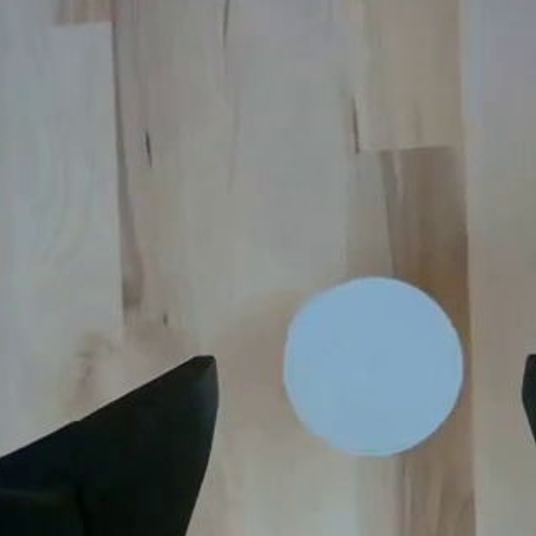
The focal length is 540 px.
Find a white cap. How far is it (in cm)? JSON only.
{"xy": [373, 367], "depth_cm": 13.3}
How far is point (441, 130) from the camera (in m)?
0.196
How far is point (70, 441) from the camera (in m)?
0.069
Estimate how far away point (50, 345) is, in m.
0.211
